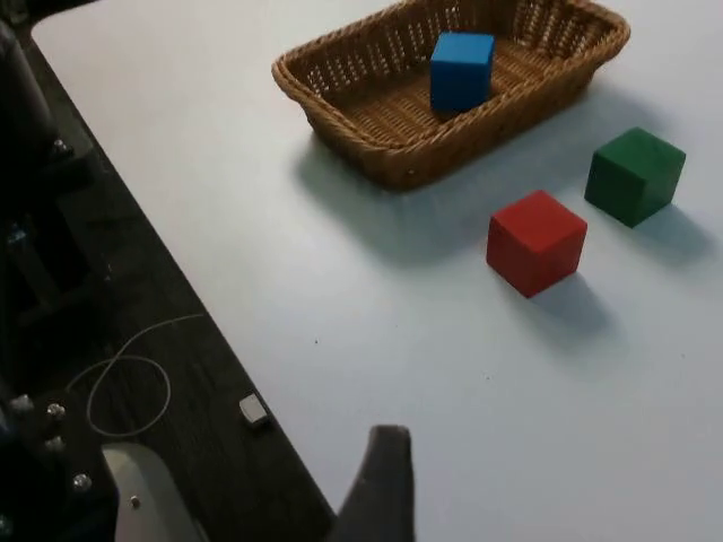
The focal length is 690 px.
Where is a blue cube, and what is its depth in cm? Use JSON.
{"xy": [460, 68], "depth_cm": 61.4}
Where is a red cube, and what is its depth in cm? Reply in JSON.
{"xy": [536, 239], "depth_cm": 47.9}
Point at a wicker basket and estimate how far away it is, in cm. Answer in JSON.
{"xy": [357, 79], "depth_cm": 68.4}
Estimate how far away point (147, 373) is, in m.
1.374
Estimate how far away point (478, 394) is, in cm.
45.5
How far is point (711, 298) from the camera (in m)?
0.496
